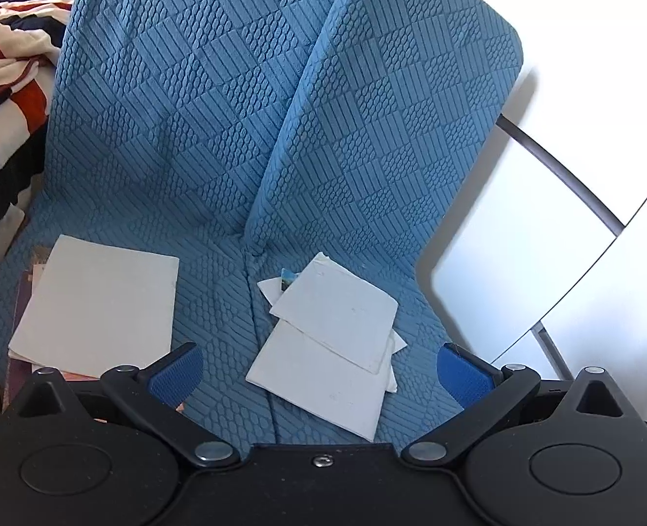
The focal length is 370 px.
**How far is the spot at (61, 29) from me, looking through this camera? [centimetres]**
43.4cm

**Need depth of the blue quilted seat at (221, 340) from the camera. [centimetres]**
43.3cm

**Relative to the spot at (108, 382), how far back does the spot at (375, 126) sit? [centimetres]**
43.4cm

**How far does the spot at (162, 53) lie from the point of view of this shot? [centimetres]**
39.4cm

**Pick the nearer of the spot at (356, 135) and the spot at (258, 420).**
the spot at (258, 420)

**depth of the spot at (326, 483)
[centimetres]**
5.3cm

